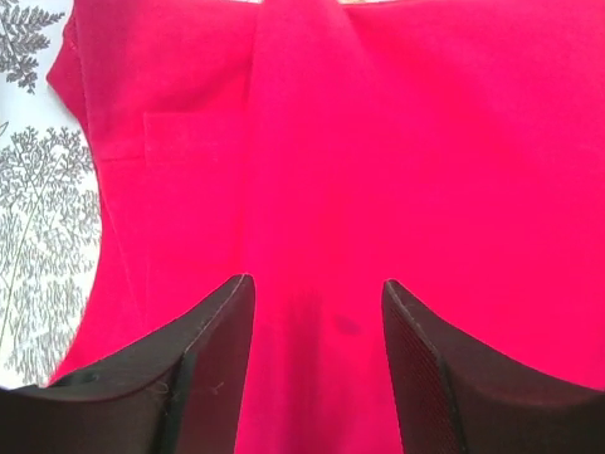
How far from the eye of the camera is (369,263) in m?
0.205

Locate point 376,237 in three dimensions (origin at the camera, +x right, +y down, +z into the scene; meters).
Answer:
(0.031, 0.004, 0.205)

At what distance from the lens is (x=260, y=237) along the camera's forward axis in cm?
20.0

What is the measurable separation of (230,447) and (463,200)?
135 mm

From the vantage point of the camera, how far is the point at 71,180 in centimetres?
22.6

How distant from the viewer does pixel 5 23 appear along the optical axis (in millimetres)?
230

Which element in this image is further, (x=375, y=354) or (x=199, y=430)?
(x=375, y=354)

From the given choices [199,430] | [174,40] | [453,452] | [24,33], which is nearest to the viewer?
[453,452]

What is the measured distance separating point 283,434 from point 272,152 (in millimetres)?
113

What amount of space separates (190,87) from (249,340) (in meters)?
0.117

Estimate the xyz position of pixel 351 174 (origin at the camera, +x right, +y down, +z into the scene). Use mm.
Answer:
(21, -22, 205)

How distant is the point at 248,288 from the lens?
0.142 meters

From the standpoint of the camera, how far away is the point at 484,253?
198mm

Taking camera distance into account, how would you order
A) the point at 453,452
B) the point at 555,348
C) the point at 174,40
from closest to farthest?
the point at 453,452 → the point at 555,348 → the point at 174,40

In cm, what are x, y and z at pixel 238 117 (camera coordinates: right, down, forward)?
(-2.7, -4.6, 20.9)

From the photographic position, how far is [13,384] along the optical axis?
8.54 inches

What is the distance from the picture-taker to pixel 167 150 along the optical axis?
0.208 meters

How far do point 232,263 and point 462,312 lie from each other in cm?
9.6

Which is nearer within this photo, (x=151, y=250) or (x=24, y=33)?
(x=151, y=250)

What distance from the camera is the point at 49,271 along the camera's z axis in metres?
0.222

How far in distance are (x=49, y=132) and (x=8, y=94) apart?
0.084ft

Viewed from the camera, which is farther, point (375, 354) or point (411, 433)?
point (375, 354)

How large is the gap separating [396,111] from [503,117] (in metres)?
0.043
